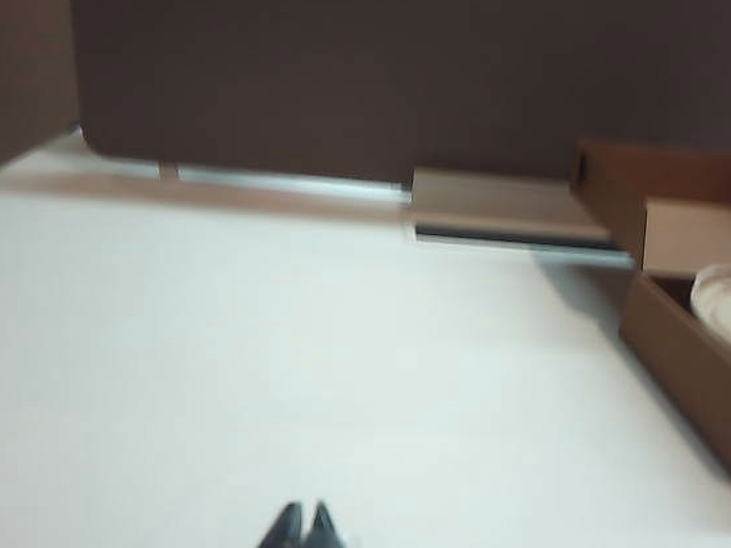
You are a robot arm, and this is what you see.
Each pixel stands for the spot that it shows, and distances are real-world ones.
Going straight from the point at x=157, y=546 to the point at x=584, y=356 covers 346 mm.
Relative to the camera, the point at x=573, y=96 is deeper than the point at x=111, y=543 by 450 mm.
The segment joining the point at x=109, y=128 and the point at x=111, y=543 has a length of 609 mm.
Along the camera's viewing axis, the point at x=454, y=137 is 757 mm out.
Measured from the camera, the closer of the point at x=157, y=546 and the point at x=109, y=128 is the point at x=157, y=546.
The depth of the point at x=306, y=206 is 750 mm.
